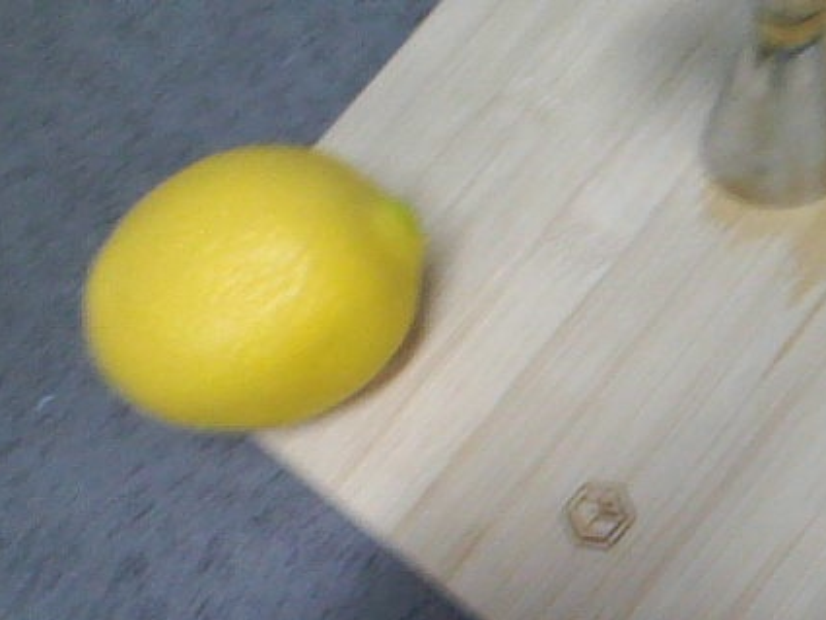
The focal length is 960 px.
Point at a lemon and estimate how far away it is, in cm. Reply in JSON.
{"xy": [253, 282], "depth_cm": 20.9}
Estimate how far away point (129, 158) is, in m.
0.33
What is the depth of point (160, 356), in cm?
21.8
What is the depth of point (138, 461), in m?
0.29
